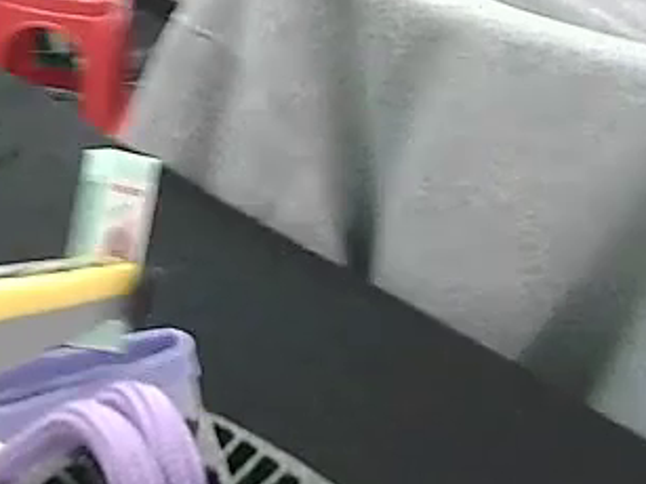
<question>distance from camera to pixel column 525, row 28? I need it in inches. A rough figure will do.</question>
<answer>29 inches</answer>
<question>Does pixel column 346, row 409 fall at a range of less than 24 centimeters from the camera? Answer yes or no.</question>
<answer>no</answer>
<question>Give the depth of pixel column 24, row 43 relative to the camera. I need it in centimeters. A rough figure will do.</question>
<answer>202 centimeters</answer>
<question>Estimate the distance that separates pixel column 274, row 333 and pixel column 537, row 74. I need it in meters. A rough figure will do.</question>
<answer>0.29 meters</answer>
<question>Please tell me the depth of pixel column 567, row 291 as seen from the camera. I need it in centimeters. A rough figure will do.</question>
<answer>85 centimeters</answer>
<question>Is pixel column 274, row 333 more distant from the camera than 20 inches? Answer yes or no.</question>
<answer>yes</answer>
